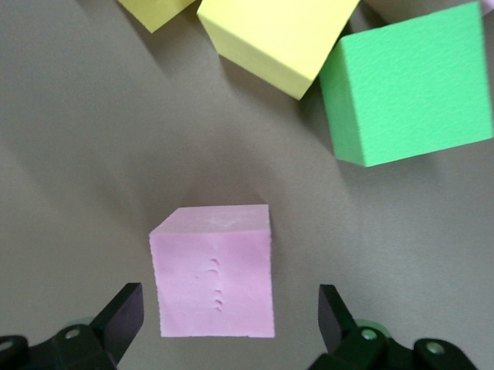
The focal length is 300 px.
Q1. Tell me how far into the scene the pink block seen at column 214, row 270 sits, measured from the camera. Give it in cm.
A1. 15.5 cm

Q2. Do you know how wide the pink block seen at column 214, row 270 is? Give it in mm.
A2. 60 mm

